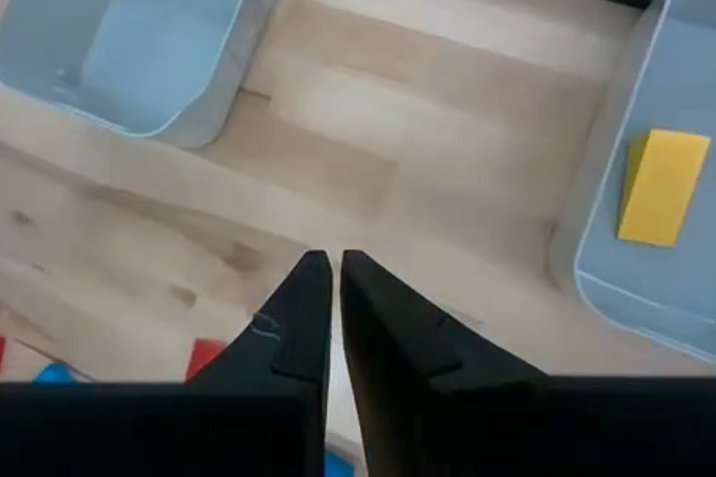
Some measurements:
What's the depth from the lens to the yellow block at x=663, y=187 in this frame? 28.1 cm.
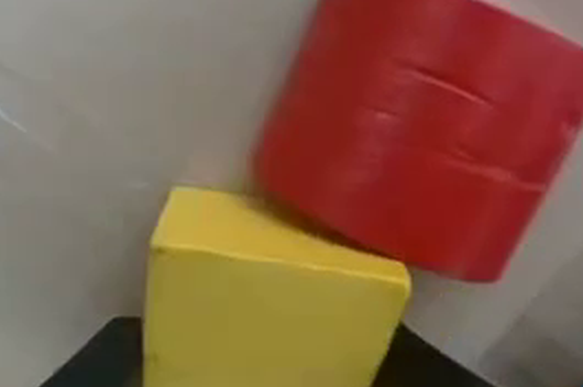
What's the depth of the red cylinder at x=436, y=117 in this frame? 7.8 cm.
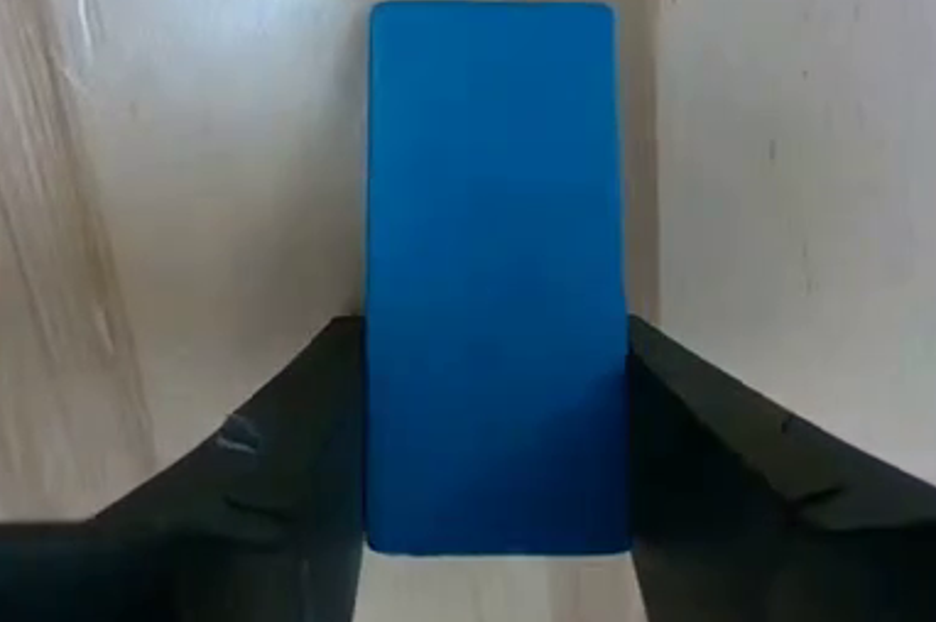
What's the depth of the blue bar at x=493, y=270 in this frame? 9.1 cm.
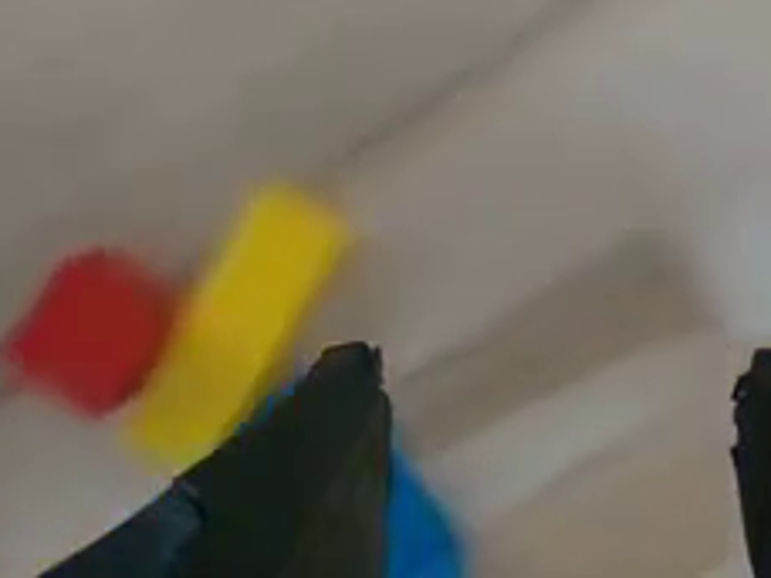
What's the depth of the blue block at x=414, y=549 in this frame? 26.8 cm.
